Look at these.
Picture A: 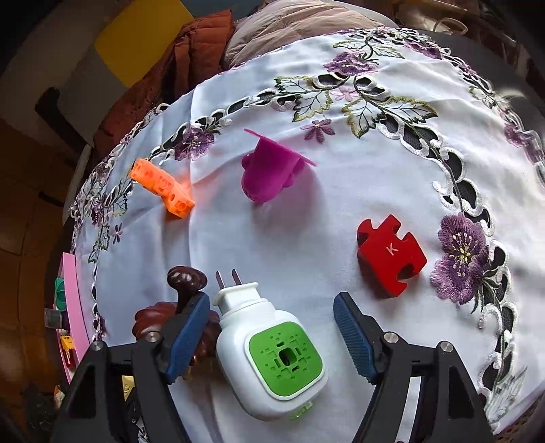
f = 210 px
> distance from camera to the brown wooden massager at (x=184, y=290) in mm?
108 millimetres
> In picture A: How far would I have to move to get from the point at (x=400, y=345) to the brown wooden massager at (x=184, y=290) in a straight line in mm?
110 millimetres
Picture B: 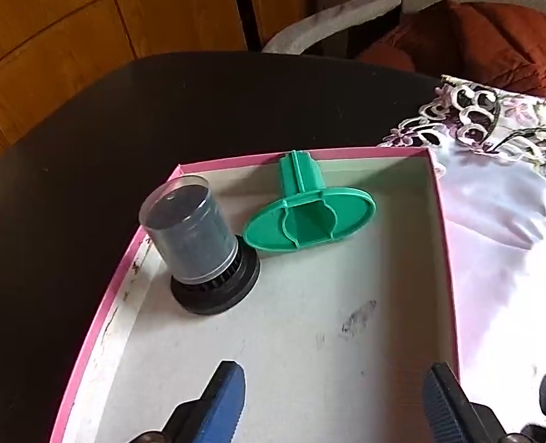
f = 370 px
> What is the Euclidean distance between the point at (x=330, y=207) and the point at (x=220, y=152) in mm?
164 millimetres
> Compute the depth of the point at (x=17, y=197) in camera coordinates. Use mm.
432 millimetres
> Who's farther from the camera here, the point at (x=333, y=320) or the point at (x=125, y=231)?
the point at (x=125, y=231)
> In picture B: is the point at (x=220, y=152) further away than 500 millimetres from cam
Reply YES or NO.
NO
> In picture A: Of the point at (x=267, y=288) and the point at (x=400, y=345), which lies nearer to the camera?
the point at (x=400, y=345)
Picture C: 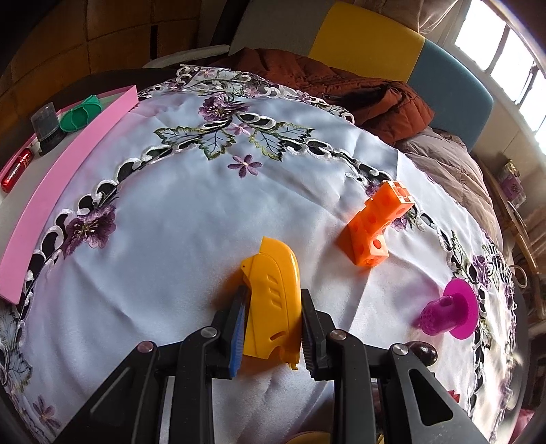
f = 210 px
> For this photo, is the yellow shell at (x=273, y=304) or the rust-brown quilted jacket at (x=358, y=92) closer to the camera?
the yellow shell
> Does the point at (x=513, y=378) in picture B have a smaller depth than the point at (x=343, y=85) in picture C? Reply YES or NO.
YES
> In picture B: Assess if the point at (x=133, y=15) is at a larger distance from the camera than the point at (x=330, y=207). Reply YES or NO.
YES
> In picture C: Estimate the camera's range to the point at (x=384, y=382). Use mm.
61 millimetres
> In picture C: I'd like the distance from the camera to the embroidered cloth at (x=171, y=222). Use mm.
131 millimetres
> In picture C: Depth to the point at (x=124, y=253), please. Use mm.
111 millimetres
